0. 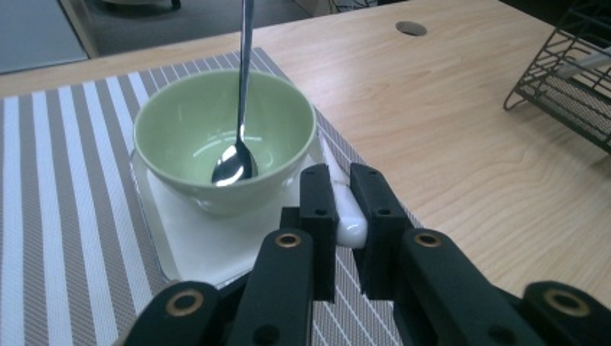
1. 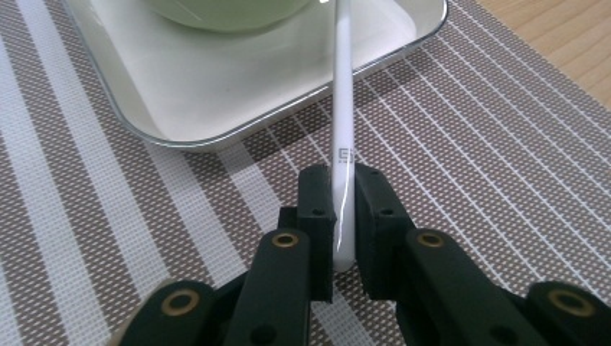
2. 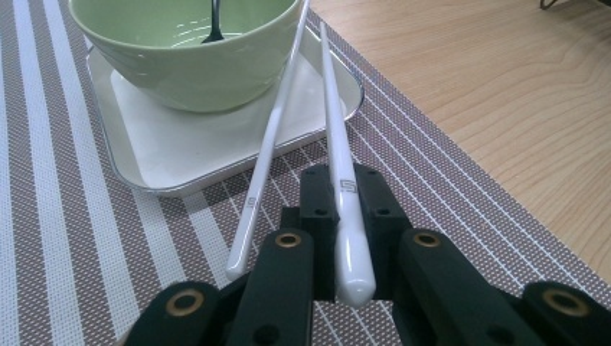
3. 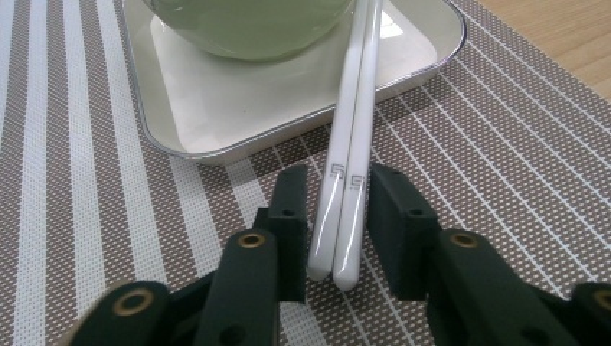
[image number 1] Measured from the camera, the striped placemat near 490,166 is 13 cm away.
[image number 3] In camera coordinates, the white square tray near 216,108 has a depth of 15 cm.
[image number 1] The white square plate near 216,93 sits 13 cm from the camera.
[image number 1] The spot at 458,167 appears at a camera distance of 13 cm.
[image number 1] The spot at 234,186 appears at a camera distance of 12 cm.
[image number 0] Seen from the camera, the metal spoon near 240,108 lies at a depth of 25 cm.
